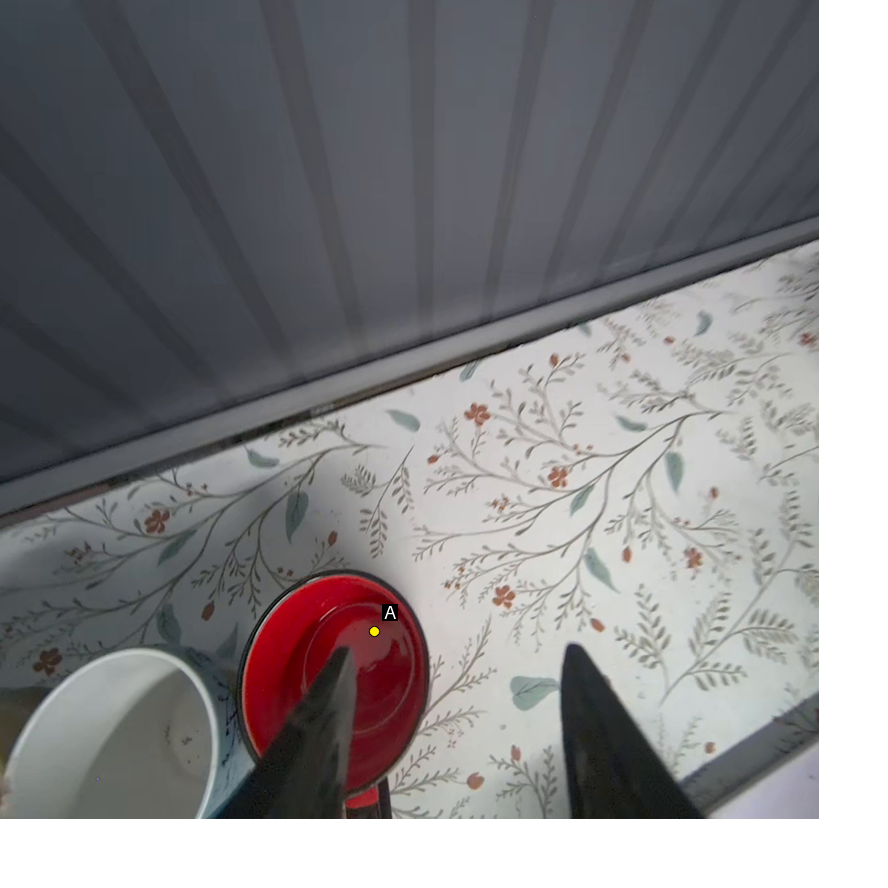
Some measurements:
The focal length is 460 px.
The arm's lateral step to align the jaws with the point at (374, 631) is 46 mm to the left.
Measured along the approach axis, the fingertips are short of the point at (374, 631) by 128 mm.
